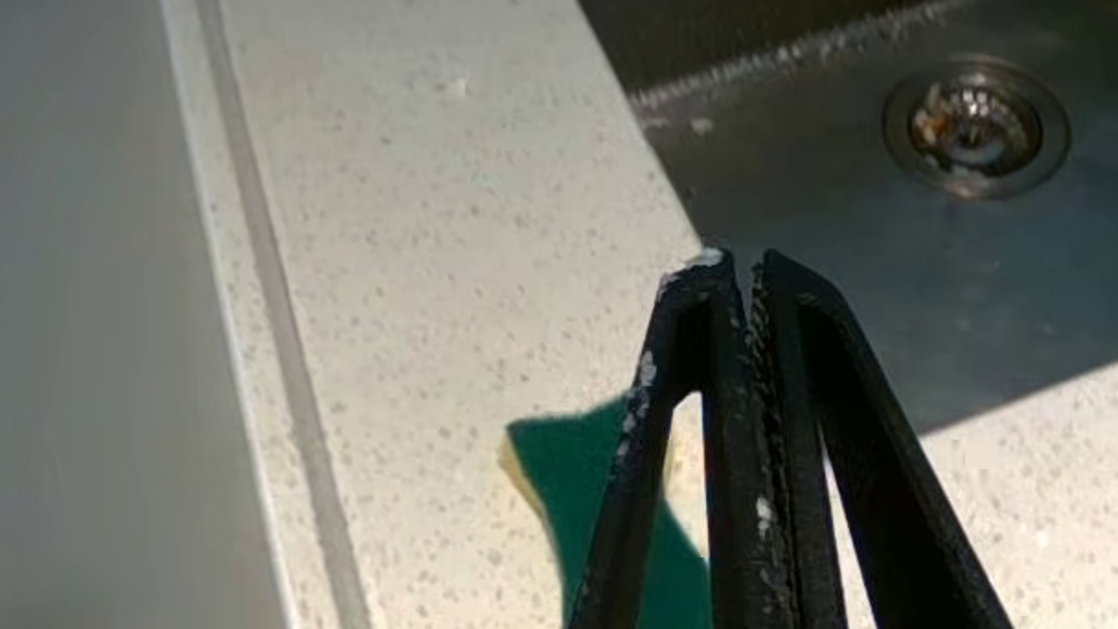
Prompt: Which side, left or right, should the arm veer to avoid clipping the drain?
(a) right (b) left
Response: b

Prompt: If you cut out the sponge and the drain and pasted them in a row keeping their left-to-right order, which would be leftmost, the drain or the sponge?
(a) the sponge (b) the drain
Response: a

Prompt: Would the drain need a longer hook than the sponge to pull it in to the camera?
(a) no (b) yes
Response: b

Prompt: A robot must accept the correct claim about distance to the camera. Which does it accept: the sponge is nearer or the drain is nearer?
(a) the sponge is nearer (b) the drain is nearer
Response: a

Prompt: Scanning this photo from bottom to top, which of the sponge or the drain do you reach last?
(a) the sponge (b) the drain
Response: b

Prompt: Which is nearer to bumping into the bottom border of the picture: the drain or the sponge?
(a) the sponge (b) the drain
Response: a

